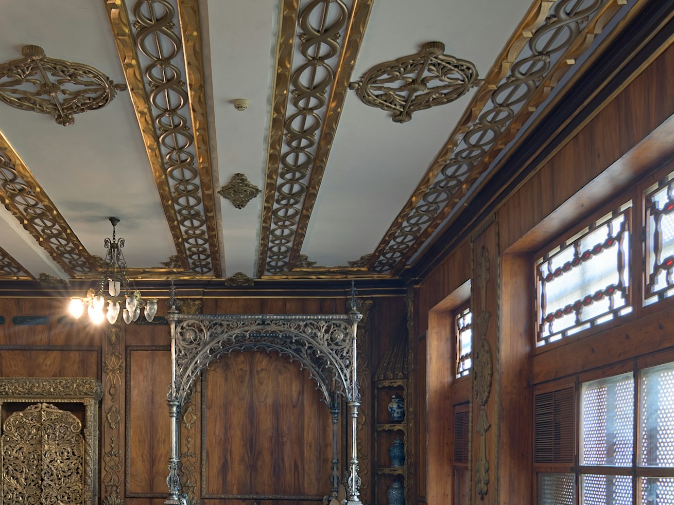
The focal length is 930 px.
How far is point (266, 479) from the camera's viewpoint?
10911 millimetres

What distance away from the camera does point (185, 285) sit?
10.9m

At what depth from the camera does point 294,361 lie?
36.7 feet

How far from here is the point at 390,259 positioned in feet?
33.7

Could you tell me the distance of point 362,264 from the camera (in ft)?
34.8

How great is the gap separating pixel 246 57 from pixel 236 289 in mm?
6202

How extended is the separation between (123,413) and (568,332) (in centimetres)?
593

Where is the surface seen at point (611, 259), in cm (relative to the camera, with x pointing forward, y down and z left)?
(600, 8, -158)

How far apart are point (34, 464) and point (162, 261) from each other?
2874mm

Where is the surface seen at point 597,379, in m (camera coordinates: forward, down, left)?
(6.08, 0.81, -1.55)

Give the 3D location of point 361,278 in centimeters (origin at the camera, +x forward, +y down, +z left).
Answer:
(1111, 34, -23)

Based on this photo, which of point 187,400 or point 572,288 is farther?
point 187,400

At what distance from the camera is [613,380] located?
588cm

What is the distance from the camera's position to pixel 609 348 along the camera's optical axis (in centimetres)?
574

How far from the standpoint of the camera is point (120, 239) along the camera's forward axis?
8.91m

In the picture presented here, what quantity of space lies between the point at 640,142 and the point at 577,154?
863 millimetres

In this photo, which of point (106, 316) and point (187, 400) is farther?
point (187, 400)

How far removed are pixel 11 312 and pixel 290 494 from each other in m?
4.00

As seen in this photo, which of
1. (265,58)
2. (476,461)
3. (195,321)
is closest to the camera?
(265,58)

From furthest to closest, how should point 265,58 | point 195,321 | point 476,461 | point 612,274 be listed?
1. point 195,321
2. point 476,461
3. point 612,274
4. point 265,58

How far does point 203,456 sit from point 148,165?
5.06 metres

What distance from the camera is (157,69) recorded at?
5.13 metres
